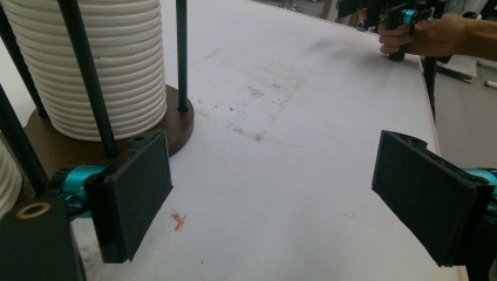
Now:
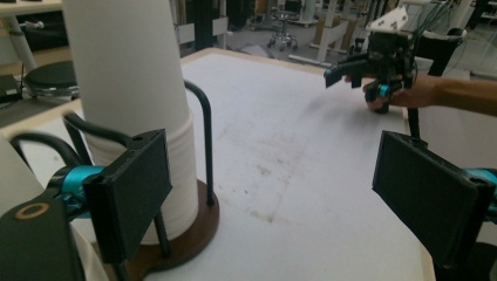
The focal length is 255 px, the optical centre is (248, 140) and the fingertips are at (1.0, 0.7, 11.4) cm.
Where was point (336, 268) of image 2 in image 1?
[338, 194]
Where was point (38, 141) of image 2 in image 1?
out of view
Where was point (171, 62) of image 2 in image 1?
out of view
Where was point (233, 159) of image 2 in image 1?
[220, 78]
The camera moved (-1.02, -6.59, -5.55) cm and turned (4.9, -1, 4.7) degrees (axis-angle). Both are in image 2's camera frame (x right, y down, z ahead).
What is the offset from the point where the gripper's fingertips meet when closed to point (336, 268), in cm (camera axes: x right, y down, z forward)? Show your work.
Match in image 1: (338, 194)
Lens distortion: small
Corrected for the turn = (338, 194) rotated by (-4.9, 1, -4.7) degrees = (350, 210)
Parallax in y = 210 - 268 = -58 px
Pixels from centre = 210 - 140 = 70 px
Depth = (focal length * move down - pixels from centre * move ahead) / parallax = (255 * (-6.59) - 70 * (-5.55)) / (-58) = (-1680.45 - (-388.5)) / (-58) = -1291.95 / (-58) = 22.3 cm
Right of the camera ~ 7.7 cm
Down from the camera ~ 11.4 cm
From the fingertips = (right, down, depth) - fingertips = (7.7, 11.4, 22.3) - (1.0, 0.7, 11.4) = (6.7, 10.7, 10.9) cm
Between the fingers? no
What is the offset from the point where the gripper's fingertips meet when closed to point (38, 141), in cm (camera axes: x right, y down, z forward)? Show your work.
Match in image 1: out of view, so can't triangulate
Estimated depth ~ 13.3 cm
Right of the camera ~ -11.1 cm
Down from the camera ~ 0.0 cm
From the fingertips = (right, down, depth) - fingertips = (-11.1, 0.0, 13.3) - (1.0, 0.7, 11.4) = (-12.1, -0.7, 1.9) cm
Between the fingers? no
